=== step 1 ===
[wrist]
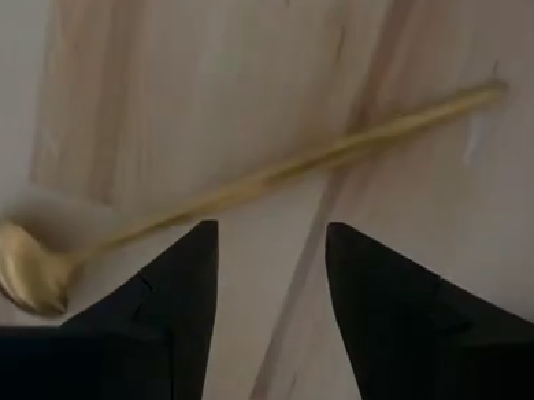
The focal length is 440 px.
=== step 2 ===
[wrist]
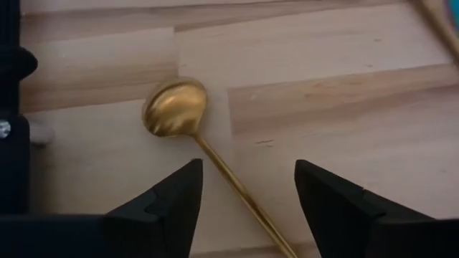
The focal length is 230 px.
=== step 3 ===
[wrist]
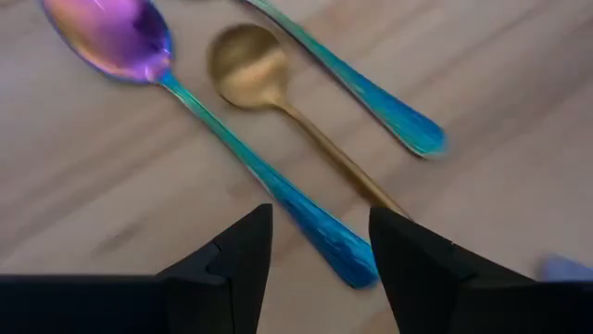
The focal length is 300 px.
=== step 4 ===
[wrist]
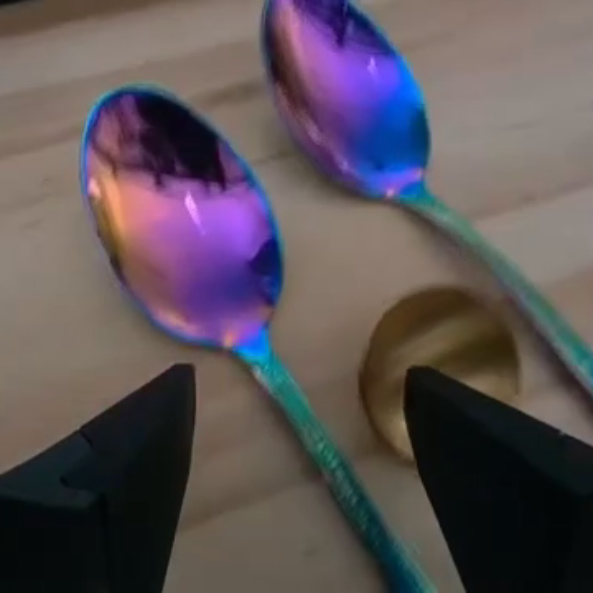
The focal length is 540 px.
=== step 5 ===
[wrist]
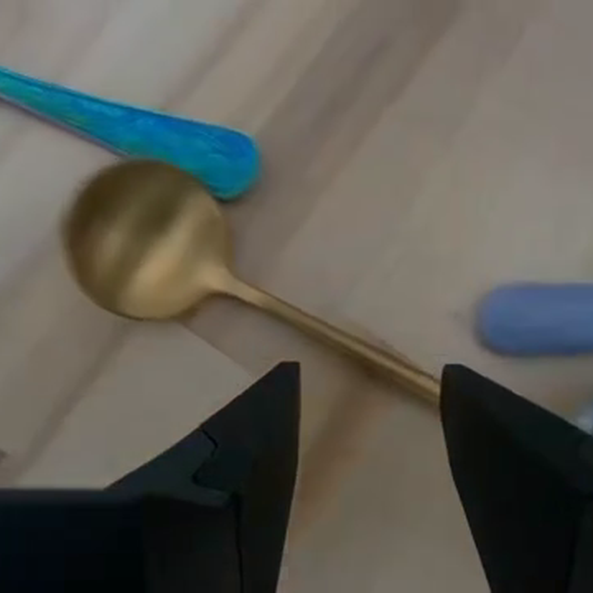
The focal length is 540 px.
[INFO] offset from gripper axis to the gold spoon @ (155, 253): 53 mm left; 22 mm up
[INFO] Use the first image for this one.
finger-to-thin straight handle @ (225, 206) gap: 29 mm
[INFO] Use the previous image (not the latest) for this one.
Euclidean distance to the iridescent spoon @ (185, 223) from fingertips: 46 mm
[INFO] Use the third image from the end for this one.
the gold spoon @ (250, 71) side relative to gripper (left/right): left
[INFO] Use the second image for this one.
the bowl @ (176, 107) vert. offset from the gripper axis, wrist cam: 25 mm up
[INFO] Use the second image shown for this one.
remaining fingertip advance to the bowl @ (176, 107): 21 mm
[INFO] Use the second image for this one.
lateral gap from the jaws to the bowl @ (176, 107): 39 mm left
